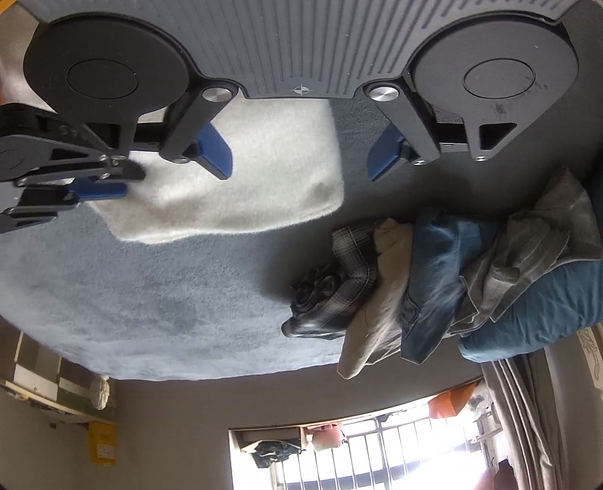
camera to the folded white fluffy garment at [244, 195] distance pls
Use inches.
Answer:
around 9.1in
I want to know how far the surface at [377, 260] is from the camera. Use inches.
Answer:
around 13.2in
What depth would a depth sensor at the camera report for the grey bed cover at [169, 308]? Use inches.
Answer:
around 17.1in
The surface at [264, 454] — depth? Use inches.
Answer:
around 52.6in
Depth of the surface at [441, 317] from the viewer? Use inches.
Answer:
around 15.3in
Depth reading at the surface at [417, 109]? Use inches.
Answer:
around 2.6in
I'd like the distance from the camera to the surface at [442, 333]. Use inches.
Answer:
around 15.7in
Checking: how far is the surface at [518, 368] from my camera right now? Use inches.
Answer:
around 37.0in
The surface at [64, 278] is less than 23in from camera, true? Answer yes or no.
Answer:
yes
